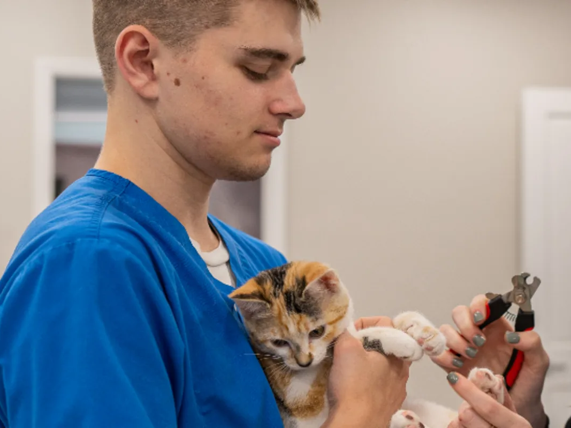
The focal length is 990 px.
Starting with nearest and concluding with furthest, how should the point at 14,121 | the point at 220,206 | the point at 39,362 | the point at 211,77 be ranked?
the point at 39,362
the point at 211,77
the point at 14,121
the point at 220,206

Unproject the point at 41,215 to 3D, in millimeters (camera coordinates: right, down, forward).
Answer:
(-260, 1, 1117)

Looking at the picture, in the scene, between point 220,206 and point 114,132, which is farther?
point 220,206

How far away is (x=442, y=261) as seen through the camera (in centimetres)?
433

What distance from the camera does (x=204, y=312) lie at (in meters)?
1.14

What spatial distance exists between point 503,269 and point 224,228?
3.16 meters

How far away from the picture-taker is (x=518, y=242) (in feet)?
14.3

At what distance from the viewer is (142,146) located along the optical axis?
3.92ft

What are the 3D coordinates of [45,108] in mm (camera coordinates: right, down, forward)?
(-946, -420, 4127)

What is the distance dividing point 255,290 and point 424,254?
3242 mm

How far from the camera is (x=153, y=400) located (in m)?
1.00

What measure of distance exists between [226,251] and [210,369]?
0.77ft

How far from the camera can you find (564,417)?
4.25m

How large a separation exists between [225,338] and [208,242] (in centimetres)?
18

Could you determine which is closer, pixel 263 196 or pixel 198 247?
pixel 198 247

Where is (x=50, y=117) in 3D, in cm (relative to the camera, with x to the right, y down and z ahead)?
(-93, -38, 412)

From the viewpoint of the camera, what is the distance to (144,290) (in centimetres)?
103

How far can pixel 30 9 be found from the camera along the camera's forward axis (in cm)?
415

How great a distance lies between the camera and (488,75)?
435cm

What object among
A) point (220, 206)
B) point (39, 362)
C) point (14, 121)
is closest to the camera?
point (39, 362)

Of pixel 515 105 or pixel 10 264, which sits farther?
pixel 515 105

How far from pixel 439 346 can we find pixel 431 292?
306 cm

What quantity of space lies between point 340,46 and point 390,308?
115cm
